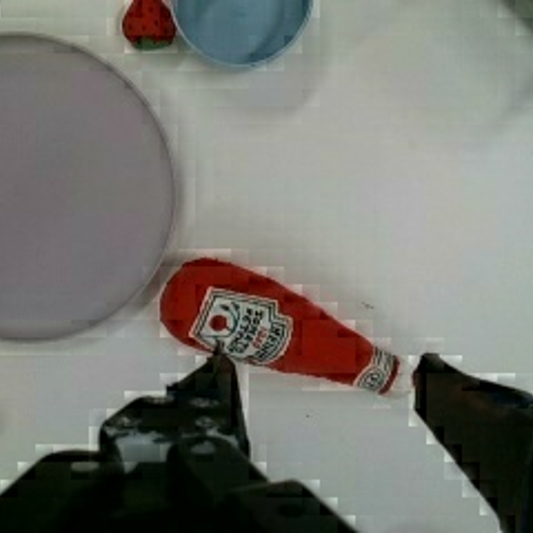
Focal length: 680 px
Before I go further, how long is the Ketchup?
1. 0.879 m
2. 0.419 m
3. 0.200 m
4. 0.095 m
3.
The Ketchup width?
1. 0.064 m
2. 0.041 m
1.
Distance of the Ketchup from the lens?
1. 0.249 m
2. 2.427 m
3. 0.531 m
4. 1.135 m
3.
